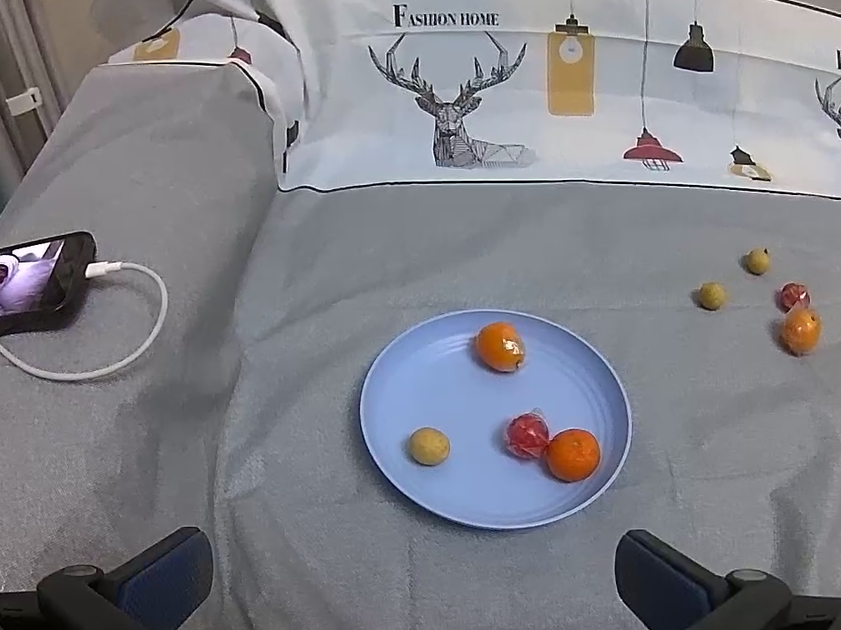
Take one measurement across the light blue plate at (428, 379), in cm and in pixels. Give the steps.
Real size ≈ 20.0 cm
Opposite edges: (361, 420), (630, 420)
Size in the image = 630 − 361 = 269 px
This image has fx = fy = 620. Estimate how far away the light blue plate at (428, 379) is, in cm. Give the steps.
Distance from the camera = focal length × real size ÷ size in the image = 620 × 20.0 ÷ 269 = 46.1 cm
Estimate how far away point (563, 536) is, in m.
0.41
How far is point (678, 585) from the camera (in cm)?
10.5
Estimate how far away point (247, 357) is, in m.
0.51
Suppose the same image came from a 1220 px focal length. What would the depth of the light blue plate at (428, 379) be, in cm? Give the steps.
Distance from the camera = focal length × real size ÷ size in the image = 1220 × 20.0 ÷ 269 = 90.7 cm
